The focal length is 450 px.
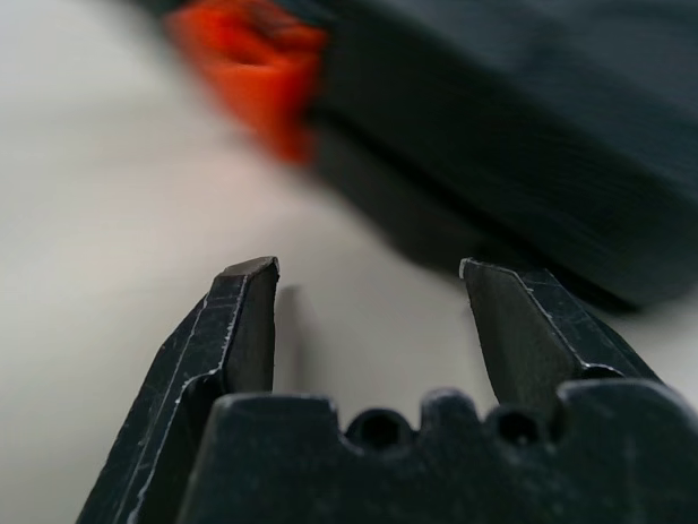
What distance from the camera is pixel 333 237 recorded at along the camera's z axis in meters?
0.12

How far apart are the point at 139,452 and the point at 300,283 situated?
0.06 m

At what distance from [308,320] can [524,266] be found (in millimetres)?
50

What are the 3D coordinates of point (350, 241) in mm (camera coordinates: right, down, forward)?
(0, -6, 121)

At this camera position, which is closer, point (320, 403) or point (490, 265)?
point (320, 403)

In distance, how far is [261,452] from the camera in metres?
0.05

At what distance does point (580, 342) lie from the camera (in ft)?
0.21

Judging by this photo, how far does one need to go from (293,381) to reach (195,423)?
0.04 metres

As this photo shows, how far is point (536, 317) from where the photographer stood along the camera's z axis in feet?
0.23

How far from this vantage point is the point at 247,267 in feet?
0.28

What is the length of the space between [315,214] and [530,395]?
2.87 inches

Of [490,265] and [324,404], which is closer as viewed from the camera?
[324,404]

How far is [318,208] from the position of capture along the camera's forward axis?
126 millimetres

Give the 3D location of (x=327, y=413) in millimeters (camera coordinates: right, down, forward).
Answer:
(-3, 19, 56)

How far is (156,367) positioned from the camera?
2.48 inches

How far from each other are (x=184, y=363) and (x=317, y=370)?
0.04m

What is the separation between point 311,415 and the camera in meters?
0.06

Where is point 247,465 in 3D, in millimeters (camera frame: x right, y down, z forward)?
(-12, 23, 51)

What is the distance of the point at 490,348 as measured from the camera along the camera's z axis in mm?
91

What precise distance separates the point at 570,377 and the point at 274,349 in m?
0.06
